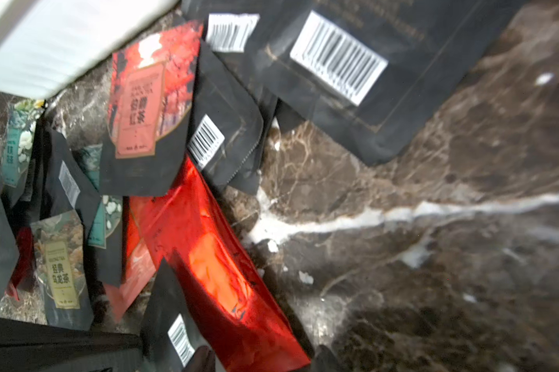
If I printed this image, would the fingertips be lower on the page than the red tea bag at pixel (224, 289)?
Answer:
yes
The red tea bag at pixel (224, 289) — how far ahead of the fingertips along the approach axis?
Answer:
2.4 centimeters
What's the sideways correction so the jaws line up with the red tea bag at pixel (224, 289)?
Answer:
left by 1.5 centimeters
